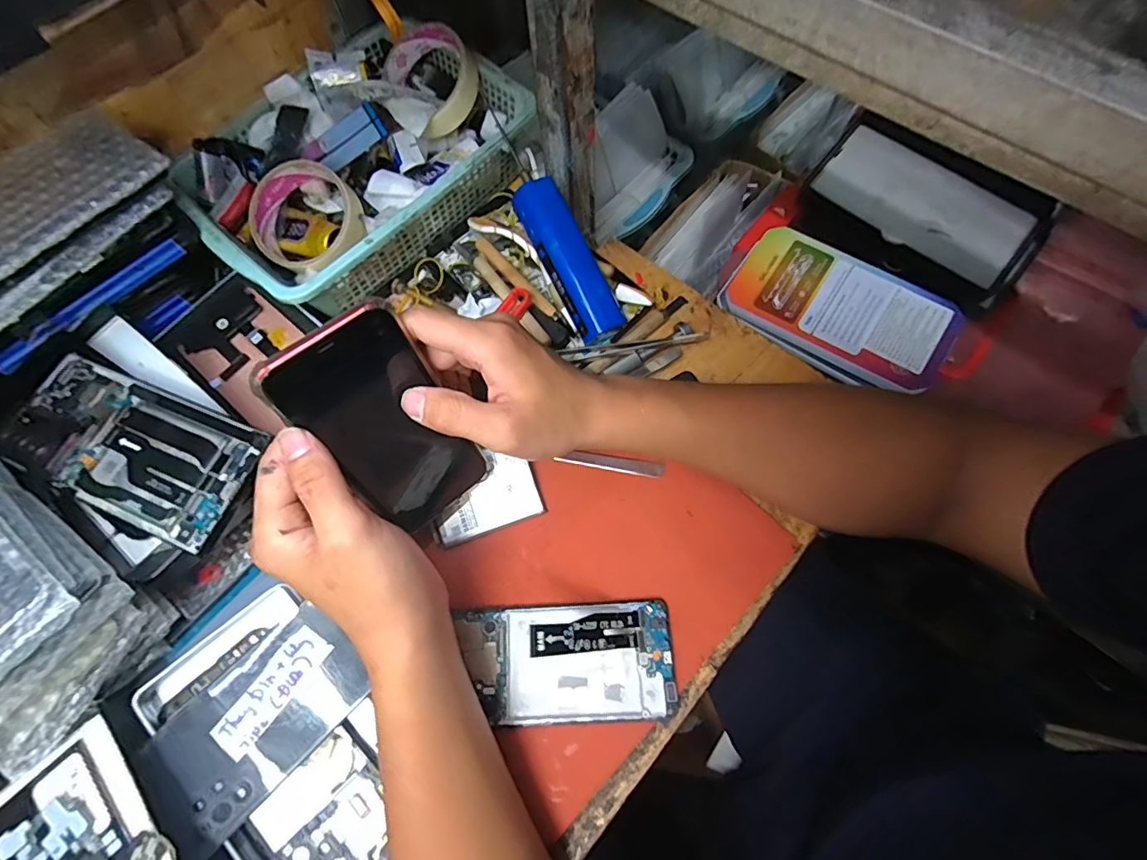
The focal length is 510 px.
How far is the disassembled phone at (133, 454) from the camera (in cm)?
30.9
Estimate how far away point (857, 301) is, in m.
0.425
